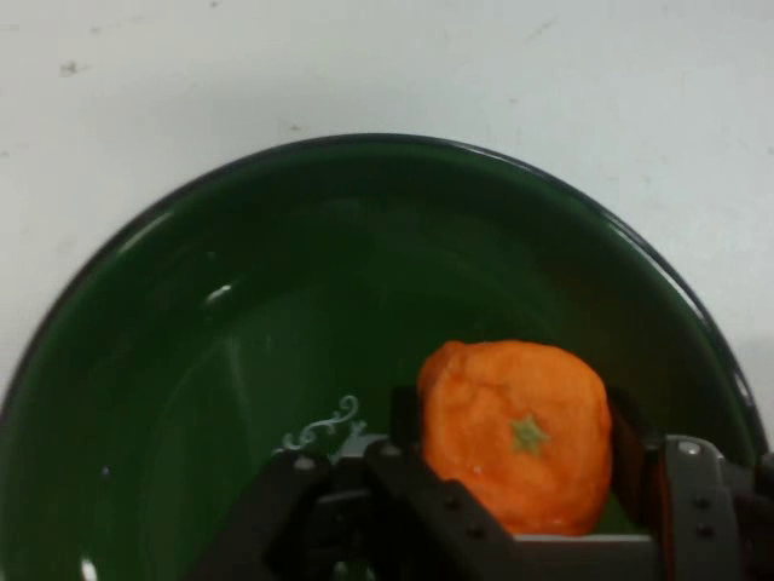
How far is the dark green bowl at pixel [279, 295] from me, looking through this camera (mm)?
249 mm.
